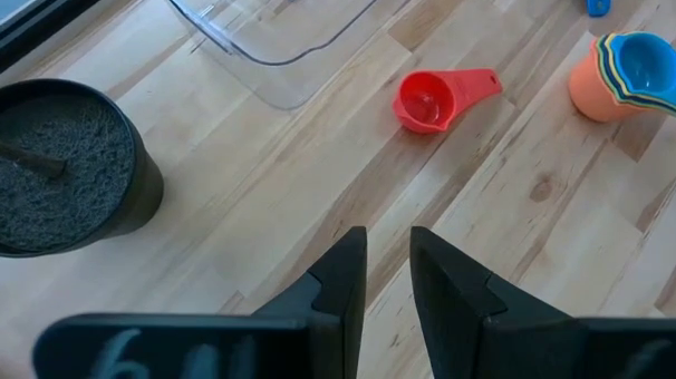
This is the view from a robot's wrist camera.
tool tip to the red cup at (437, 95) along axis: 28.1 cm.
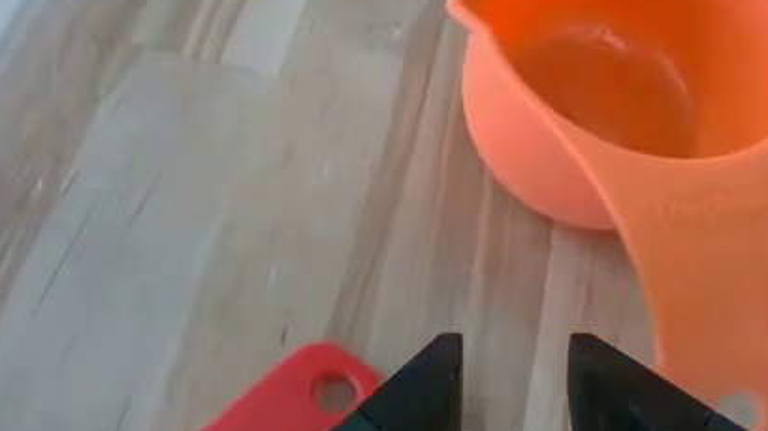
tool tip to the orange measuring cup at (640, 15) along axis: 10.3 cm.
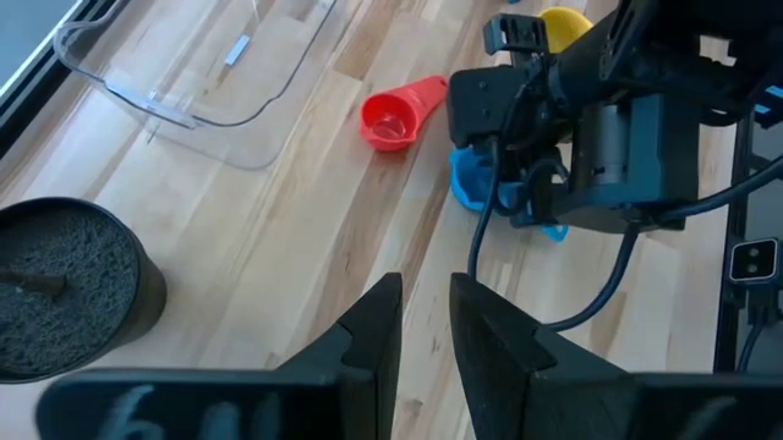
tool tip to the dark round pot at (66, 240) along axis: 16.0 cm.
